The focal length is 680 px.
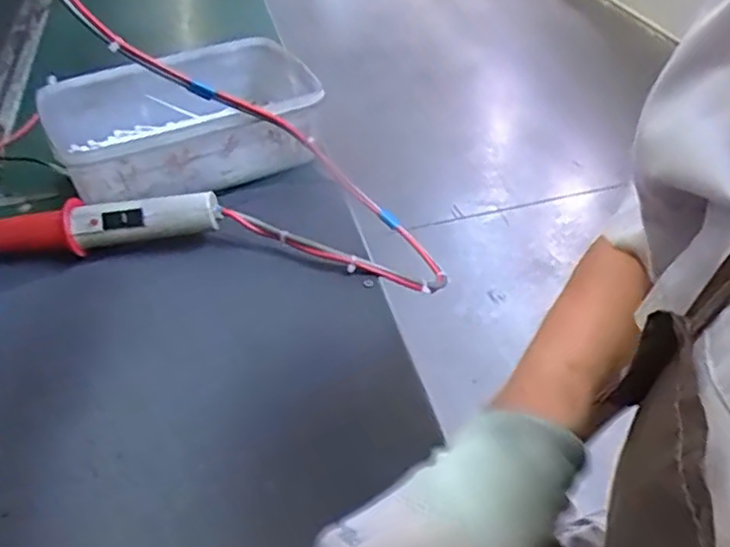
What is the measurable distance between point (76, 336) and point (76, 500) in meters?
0.13

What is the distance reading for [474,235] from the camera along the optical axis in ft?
5.48

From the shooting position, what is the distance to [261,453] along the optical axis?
0.37 meters

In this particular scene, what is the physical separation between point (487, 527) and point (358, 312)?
9.67 inches

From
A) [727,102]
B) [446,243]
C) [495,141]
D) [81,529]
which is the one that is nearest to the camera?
[727,102]

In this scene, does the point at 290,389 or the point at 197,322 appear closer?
the point at 290,389

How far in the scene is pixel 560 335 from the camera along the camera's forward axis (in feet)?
1.06

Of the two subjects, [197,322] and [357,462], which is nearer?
[357,462]

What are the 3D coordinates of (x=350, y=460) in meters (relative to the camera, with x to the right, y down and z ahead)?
(-0.007, 0.097, 0.355)

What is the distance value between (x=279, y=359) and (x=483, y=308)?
1071 millimetres

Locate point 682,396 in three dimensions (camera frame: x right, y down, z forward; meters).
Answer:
(0.085, 0.033, 0.183)

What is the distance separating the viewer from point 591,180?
6.739 feet

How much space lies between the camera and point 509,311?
1471 millimetres

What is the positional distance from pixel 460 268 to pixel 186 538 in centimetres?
125.2

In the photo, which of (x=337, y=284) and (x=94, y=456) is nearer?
(x=94, y=456)

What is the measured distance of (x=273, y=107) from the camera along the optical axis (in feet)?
1.78

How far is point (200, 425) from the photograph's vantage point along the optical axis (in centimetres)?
39.4

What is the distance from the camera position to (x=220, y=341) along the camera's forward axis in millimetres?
454

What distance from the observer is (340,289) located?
1.592 ft

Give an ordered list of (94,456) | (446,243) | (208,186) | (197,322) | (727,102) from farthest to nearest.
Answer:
(446,243) → (208,186) → (197,322) → (94,456) → (727,102)

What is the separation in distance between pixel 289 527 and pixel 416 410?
8.9 centimetres

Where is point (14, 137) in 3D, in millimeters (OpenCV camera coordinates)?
(-357, -139, 690)

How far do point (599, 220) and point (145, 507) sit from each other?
5.182 feet
